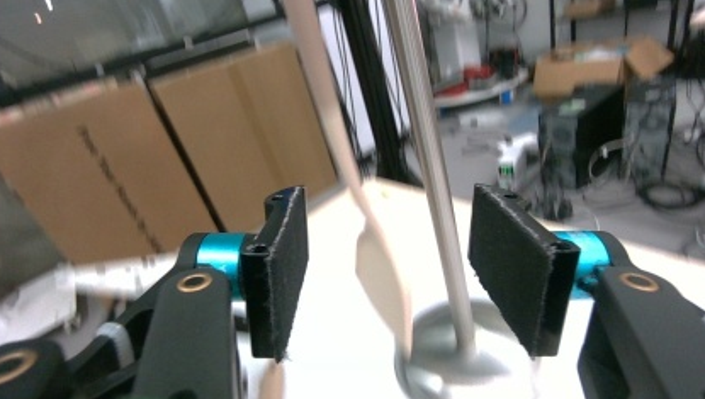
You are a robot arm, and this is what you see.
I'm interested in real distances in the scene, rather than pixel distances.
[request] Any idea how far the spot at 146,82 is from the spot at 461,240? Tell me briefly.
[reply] Approximately 1.78 m.
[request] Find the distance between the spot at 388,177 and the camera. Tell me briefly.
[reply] Approximately 1.69 m.
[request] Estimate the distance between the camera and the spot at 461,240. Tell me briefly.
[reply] Roughly 0.52 m.
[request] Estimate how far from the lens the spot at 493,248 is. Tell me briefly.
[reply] 0.09 m, roughly.
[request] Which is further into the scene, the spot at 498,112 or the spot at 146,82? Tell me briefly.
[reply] Probably the spot at 498,112.
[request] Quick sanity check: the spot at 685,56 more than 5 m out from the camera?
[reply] Nope
